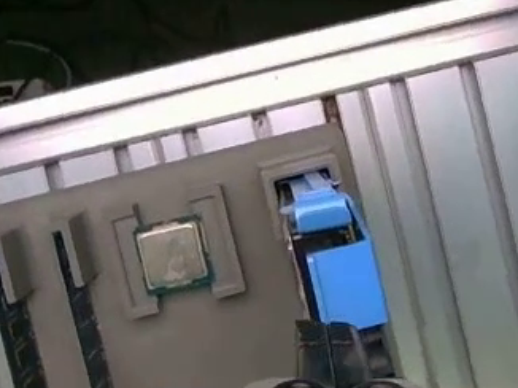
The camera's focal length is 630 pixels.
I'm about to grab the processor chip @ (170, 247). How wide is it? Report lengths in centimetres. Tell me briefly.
Width-wise, the processor chip @ (170, 247) comes in at 3.3 centimetres.
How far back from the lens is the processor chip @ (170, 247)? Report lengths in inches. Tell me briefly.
The distance from the camera to the processor chip @ (170, 247) is 13.0 inches.
